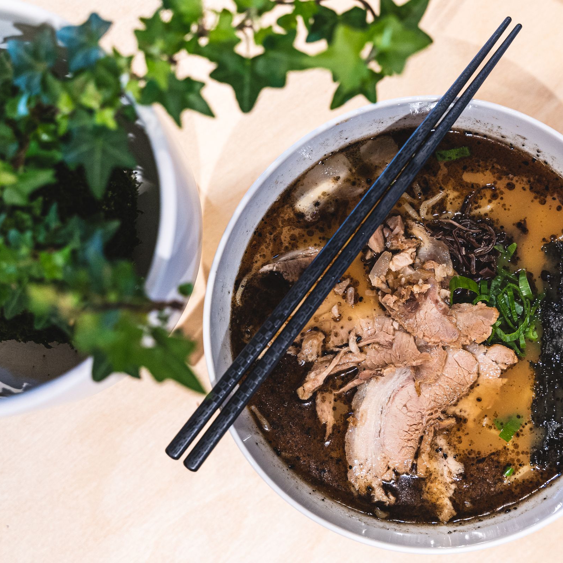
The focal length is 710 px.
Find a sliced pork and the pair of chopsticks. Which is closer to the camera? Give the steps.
Sliced pork: at (399, 419), depth: about 34.3 cm
Pair of chopsticks: at (323, 260), depth: about 28.6 cm
Depths: 28.6 < 34.3
Answer: pair of chopsticks
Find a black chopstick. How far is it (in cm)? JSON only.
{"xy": [346, 257], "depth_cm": 28.6}
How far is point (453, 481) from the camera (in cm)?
34.0
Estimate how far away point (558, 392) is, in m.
0.340
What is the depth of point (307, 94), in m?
0.339
